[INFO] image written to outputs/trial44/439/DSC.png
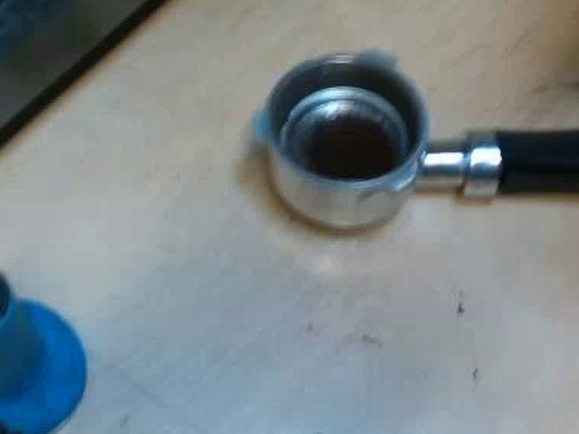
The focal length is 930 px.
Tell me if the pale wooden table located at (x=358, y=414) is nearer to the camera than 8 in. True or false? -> False.
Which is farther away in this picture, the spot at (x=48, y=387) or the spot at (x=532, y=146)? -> The spot at (x=532, y=146).
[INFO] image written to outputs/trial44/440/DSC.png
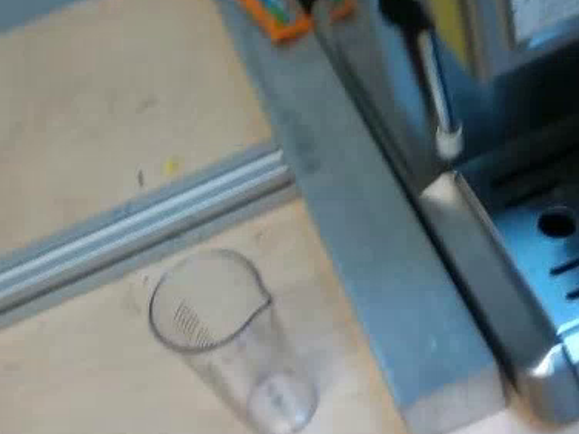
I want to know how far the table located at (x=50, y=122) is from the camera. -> 27.0 in.
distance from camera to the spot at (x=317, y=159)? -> 20.7 in.
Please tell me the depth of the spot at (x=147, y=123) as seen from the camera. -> 25.9 in.
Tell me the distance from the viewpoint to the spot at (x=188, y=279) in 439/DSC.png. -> 13.6 in.
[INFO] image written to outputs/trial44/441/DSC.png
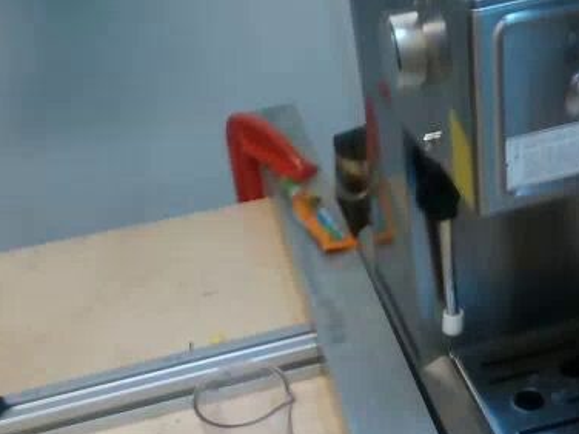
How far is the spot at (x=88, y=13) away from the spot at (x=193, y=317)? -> 27.0 in.
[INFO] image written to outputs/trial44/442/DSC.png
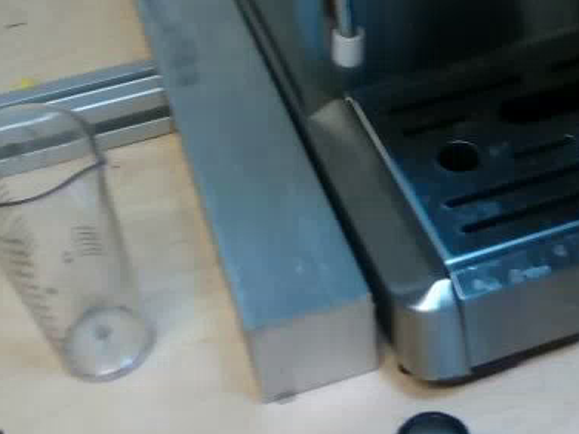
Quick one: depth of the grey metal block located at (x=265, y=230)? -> 15.2 in.
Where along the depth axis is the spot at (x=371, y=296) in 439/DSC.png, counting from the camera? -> 13.7 in.
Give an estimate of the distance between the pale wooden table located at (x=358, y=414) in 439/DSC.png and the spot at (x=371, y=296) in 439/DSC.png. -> 1.8 in.
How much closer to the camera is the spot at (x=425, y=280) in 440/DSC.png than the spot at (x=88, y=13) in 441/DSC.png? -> 33.9 in.
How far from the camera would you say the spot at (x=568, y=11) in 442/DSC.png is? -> 17.3 in.
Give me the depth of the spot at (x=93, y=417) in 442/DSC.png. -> 15.5 in.
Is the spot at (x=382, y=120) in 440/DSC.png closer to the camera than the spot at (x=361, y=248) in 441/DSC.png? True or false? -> True.
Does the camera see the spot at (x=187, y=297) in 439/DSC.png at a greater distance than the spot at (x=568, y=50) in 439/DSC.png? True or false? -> False.
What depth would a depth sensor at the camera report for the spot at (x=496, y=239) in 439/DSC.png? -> 14.4 in.
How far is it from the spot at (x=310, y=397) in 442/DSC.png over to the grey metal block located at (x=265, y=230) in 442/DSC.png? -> 2.9 in.
